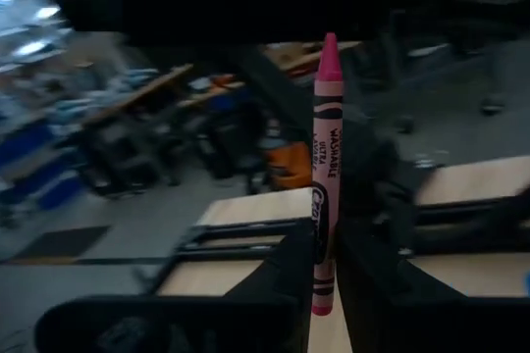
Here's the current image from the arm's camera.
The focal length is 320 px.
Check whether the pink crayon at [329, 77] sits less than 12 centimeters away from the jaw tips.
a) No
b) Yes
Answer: b
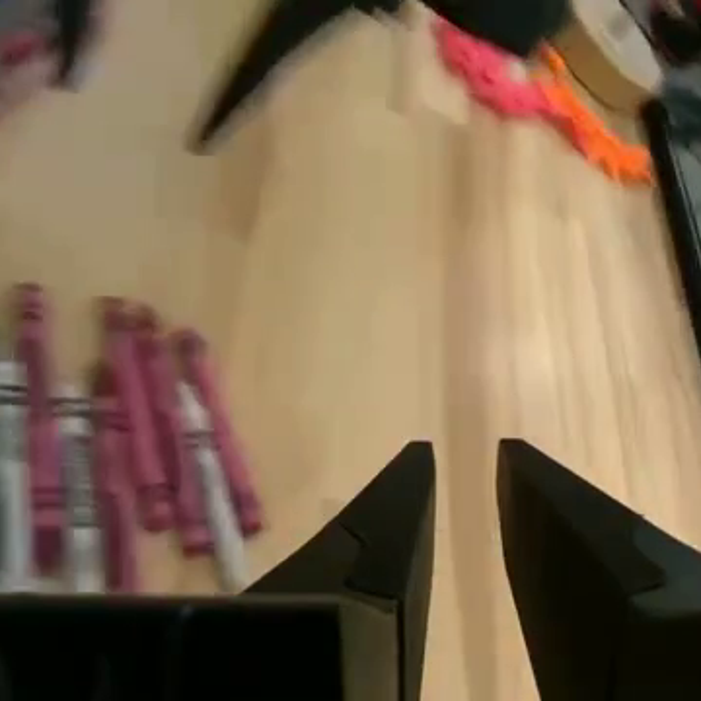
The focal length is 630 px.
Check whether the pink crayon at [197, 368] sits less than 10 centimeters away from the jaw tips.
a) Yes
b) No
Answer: b
